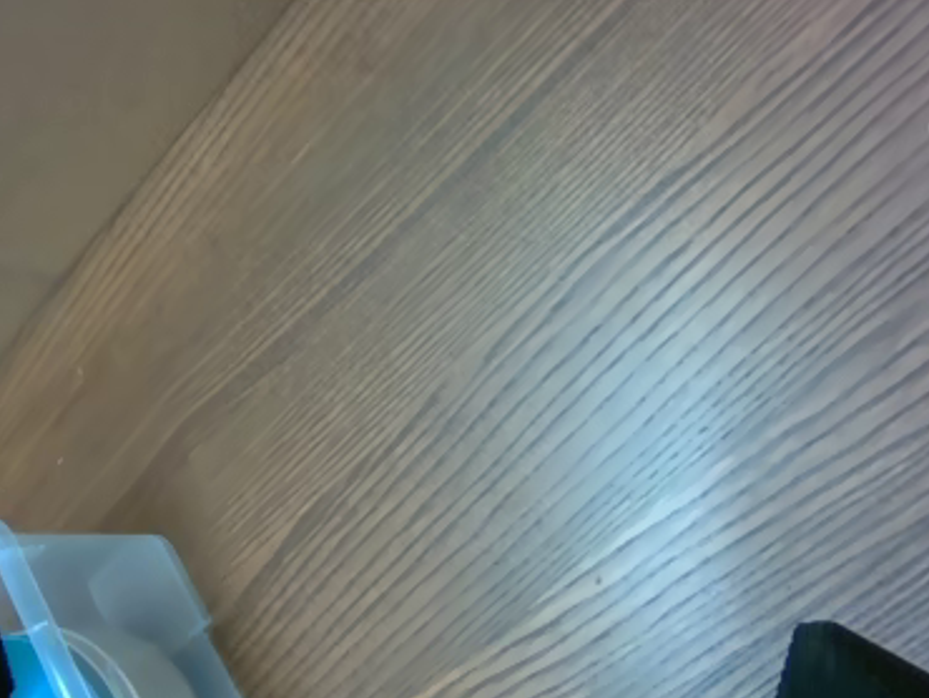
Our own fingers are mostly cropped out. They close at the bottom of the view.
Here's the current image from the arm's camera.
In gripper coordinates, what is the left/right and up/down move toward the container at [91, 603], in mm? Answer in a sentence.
Move 176 millimeters to the left and 257 millimeters down.
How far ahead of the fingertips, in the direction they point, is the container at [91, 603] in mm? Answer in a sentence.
That'd be 311 millimeters.
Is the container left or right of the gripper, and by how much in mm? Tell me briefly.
Something like 176 millimeters to the left.
